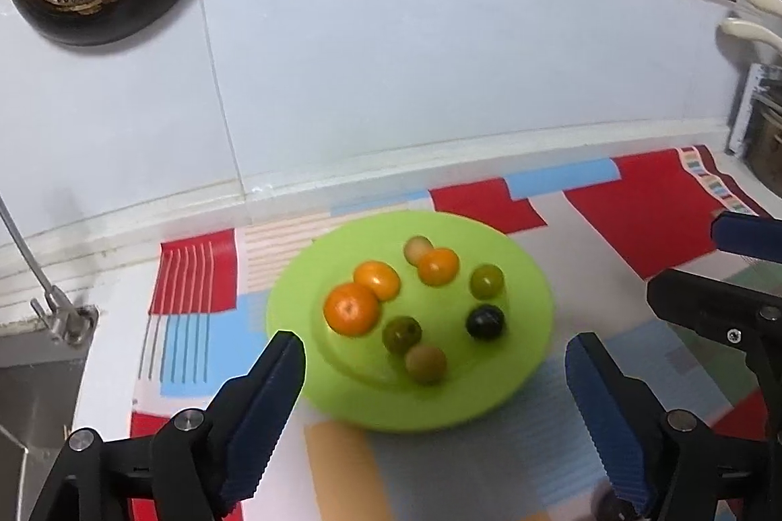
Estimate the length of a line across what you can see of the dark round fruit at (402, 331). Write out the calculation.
Real size ≈ 2.8 cm
Edges: (385, 347), (416, 321)
Apparent size = √((416 − 385)² + (347 − 321)²) = 40 px
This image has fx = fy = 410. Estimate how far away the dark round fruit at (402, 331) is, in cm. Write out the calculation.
Distance = focal length × real size ÷ apparent size = 410 × 2.8 ÷ 40 = 28.7 cm
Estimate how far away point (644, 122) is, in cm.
49.8
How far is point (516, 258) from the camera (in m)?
0.344
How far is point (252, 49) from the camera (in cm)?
30.8
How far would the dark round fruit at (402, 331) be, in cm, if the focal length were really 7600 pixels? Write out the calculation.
Distance = focal length × real size ÷ apparent size = 7600 × 2.8 ÷ 40 = 532.0 cm
